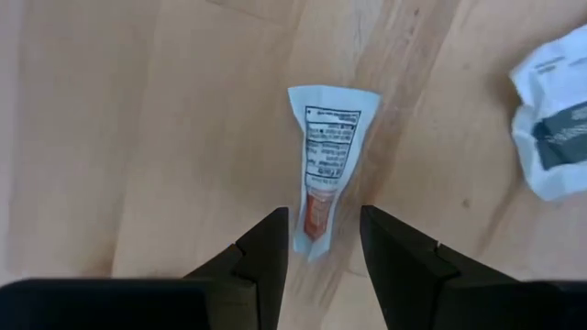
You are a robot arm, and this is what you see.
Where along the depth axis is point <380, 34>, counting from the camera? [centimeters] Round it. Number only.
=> 10
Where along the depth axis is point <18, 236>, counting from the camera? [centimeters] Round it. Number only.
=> 12
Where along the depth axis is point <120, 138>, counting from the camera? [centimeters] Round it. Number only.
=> 11
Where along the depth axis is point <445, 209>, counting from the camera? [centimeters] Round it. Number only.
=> 11
